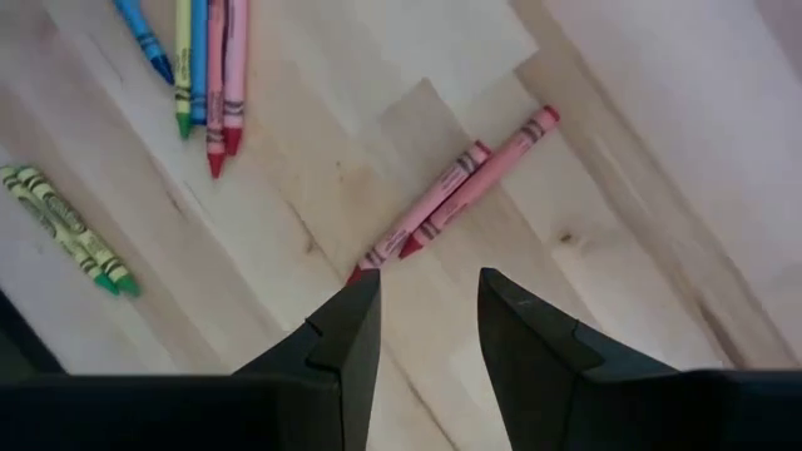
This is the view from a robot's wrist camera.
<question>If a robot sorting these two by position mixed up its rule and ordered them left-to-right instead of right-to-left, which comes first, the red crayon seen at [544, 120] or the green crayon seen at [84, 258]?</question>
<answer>the green crayon</answer>
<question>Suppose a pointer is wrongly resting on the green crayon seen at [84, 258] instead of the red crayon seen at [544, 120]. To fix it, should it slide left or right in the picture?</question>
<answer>right</answer>
